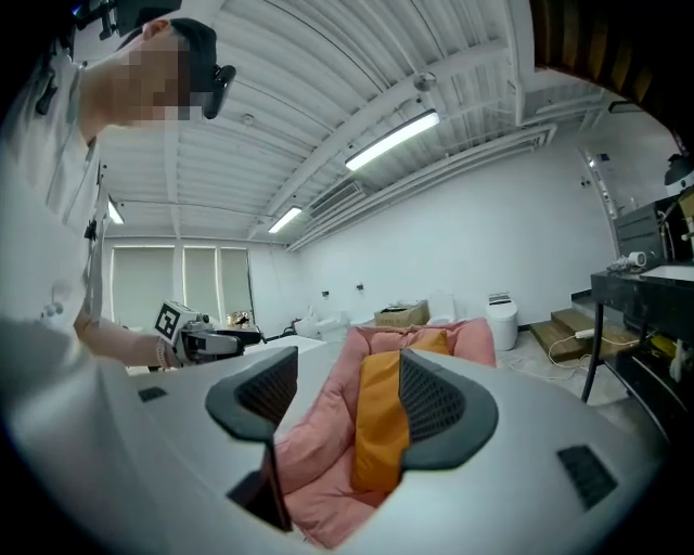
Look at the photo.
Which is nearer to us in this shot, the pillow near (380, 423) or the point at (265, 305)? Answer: the pillow near (380, 423)
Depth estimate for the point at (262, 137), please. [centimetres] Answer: 146.1 cm
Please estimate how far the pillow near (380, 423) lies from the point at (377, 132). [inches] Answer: 103.7 in
